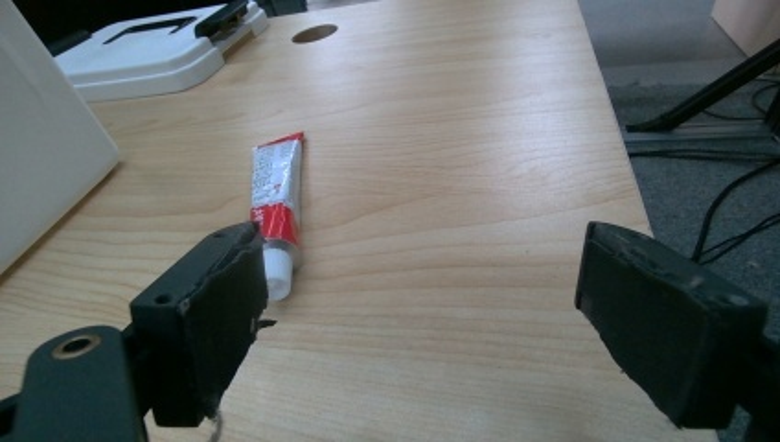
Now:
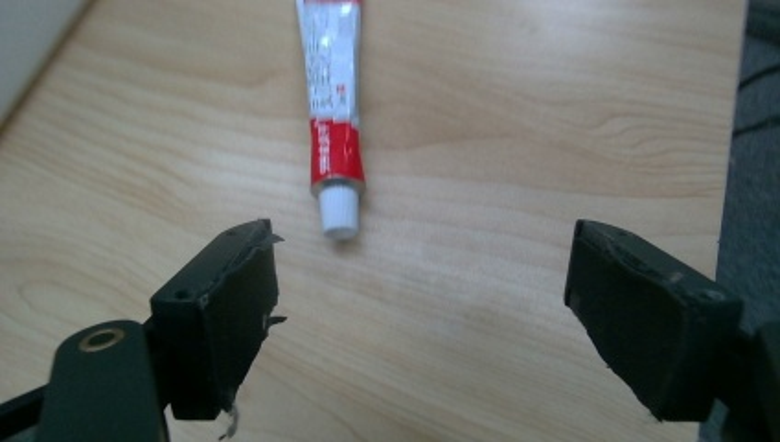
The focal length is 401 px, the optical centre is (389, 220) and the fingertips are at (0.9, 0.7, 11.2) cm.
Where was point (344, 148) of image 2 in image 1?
[277, 219]
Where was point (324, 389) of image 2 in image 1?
out of view
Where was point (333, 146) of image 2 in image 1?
[267, 220]
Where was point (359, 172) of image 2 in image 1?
[294, 239]
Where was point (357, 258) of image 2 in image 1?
[296, 318]
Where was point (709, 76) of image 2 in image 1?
[592, 121]
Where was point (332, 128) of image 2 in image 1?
[267, 209]
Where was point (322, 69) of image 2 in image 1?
[265, 178]
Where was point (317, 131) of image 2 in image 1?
[254, 214]
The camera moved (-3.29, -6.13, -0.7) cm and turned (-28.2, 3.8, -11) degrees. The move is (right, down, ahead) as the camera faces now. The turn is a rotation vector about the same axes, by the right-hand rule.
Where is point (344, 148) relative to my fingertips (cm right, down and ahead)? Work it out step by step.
Same point in image 1: (277, 219)
Lens distortion: small
Without the rotation = (277, 219) rotated by (28.2, -3.8, 11) degrees = (252, -28)
Parallax in y = -28 - 148 = -176 px
Pixels from centre = -28 - 220 = -248 px
Depth = (focal length * move down - pixels from centre * move ahead) / parallax = (401 * (-6.13) - (-248) * (-0.7)) / (-176) = (-2458.13 - 173.6) / (-176) = -2631.73 / (-176) = 15.0 cm
Right of the camera = (x - centre x) * depth / focal length = (344 - 389) * 15.0 / 401 = -1.7 cm
Down from the camera = (y - centre y) * depth / focal length = (148 - 220) * 15.0 / 401 = -2.7 cm
From the fingertips = (right, down, depth) - fingertips = (-1.7, -2.7, 15.0) - (0.9, 0.7, 11.2) = (-2.6, -3.4, 3.8) cm
Would closing now pinch that exact spot? no
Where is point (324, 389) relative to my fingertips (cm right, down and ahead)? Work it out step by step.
Same point in image 1: out of view, so can't triangulate
Estimated depth: about 14.1 cm
Right of the camera = (x - centre x) * depth / focal length = (324 - 389) * 14.1 / 401 = -2.3 cm
Down from the camera = (y - centre y) * depth / focal length = (389 - 220) * 14.1 / 401 = 5.9 cm
From the fingertips = (right, down, depth) - fingertips = (-2.3, 5.9, 14.1) - (0.9, 0.7, 11.2) = (-3.2, 5.2, 2.9) cm
Would closing now pinch that exact spot? no
